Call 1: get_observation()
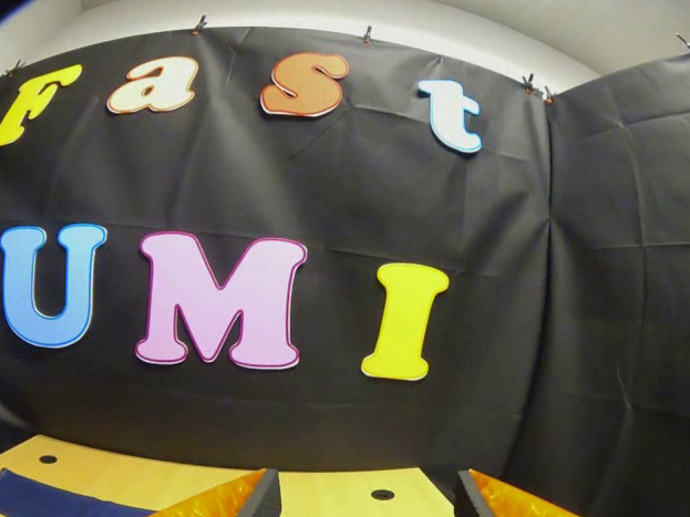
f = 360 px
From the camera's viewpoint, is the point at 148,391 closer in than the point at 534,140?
yes
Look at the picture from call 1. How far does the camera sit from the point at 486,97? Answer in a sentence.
I'd estimate 93.7 centimeters.
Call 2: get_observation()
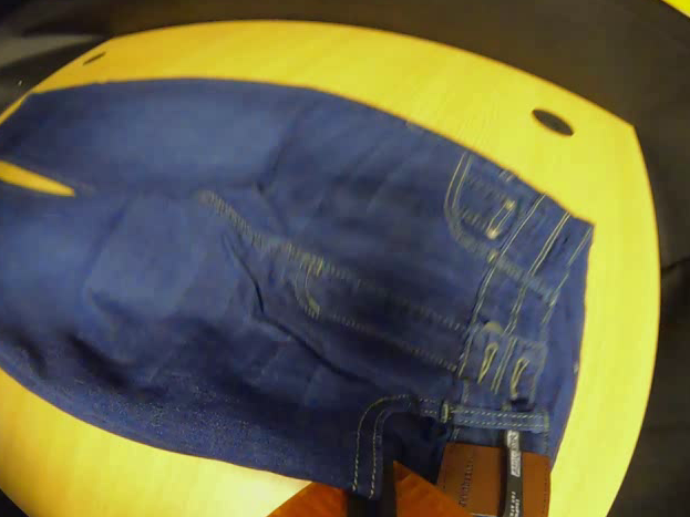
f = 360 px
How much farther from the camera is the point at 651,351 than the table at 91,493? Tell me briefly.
Close to 4.9 centimeters.
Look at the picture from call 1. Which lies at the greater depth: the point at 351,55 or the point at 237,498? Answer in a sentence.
The point at 351,55 lies farther out.
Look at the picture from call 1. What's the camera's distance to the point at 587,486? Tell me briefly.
Close to 51.8 centimeters.
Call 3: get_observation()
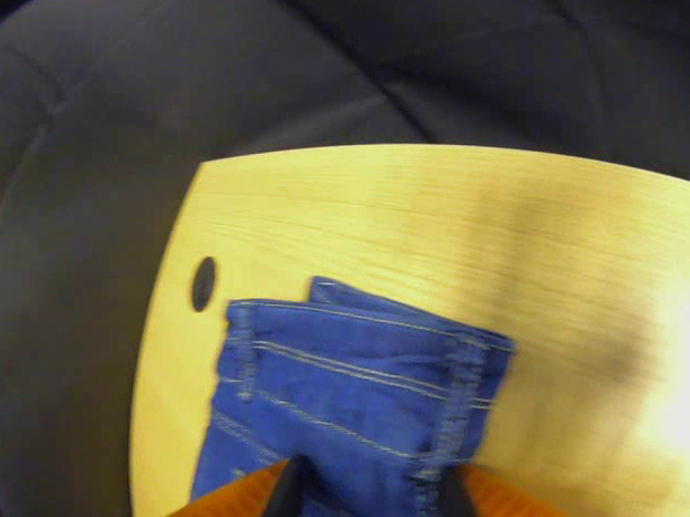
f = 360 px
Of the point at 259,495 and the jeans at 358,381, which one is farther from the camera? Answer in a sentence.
I think the jeans at 358,381.
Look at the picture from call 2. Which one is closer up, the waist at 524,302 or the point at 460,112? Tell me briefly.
Closer: the waist at 524,302
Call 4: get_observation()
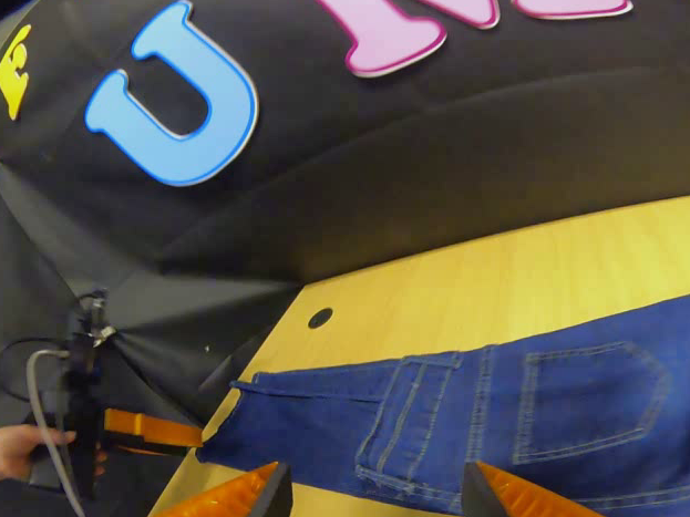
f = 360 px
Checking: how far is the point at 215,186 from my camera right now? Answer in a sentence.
The depth is 56.0 centimeters.
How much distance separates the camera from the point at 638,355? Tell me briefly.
Somewhere near 20.9 centimeters.
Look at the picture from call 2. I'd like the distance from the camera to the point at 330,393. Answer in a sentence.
The camera is 16.3 centimeters from the point at 330,393.
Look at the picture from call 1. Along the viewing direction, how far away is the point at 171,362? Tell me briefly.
67.4 centimeters.
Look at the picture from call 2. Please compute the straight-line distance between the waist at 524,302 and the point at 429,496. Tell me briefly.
About 15.4 centimeters.
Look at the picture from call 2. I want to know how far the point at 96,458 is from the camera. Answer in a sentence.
It's about 15.5 centimeters away.
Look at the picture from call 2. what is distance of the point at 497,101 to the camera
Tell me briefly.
Roughly 34.5 centimeters.
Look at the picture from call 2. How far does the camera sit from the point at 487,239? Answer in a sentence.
It's 23.1 centimeters away.
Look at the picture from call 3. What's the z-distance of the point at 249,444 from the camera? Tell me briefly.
Depth: 16.3 centimeters.
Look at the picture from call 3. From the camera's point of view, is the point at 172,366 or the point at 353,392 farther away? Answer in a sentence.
My answer is the point at 172,366.
